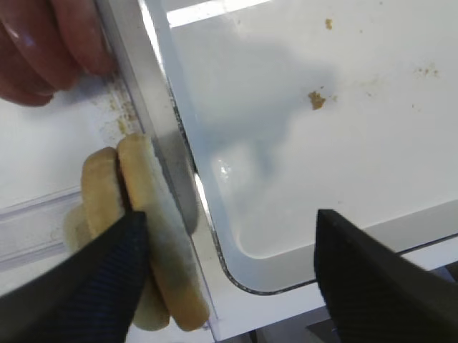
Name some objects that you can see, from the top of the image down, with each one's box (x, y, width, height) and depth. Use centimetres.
sausage: [51, 0, 63, 75], 13.1 cm
sausage: [0, 0, 80, 90], 13.4 cm
white tray: [140, 0, 318, 294], 21.4 cm
clear plastic container: [0, 0, 217, 342], 20.4 cm
sausage: [0, 23, 55, 72], 14.2 cm
sausage: [0, 76, 53, 30], 14.9 cm
hot dog bun: [117, 134, 92, 197], 12.9 cm
hot dog bun: [67, 148, 103, 183], 13.3 cm
hot dog bun: [63, 205, 29, 48], 15.5 cm

